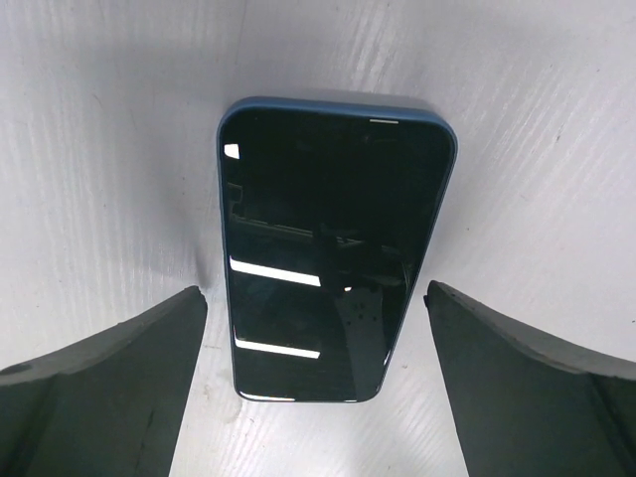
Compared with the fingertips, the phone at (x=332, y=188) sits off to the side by 0.5 cm to the right.
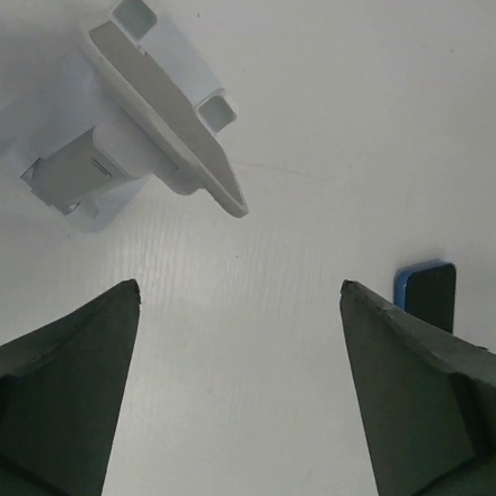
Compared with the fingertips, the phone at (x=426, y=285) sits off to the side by 15.1 cm to the right.
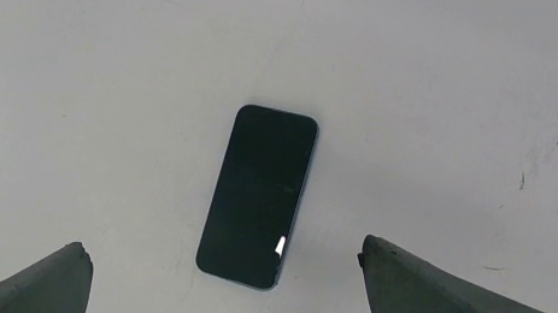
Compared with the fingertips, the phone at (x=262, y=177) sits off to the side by 2.7 cm to the right.
